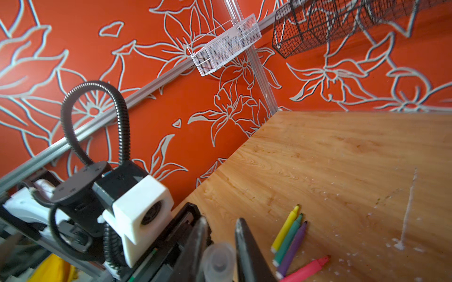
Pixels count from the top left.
Question: If the yellow pen at (292,215) slid straight away from the gripper, which way would it move across this image, left or right?
A: right
B: left
Answer: A

Question: To crop the yellow pen at (292,215) out of the photo while keeping the purple pen at (283,268), which edge should you trim from: bottom or top?
A: bottom
B: top
Answer: B

